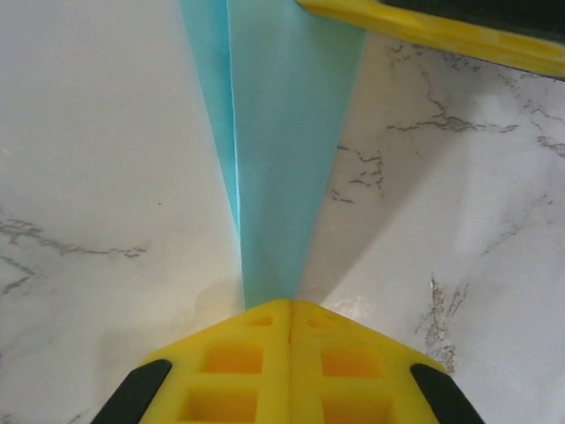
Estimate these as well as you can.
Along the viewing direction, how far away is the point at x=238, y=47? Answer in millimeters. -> 81mm
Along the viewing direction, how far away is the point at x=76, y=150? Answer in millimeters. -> 74mm
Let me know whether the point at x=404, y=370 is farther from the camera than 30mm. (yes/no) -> yes
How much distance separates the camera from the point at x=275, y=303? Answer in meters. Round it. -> 0.09m
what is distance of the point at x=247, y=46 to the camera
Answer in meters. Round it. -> 0.08m
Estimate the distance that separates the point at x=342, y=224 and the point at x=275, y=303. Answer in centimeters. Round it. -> 3cm
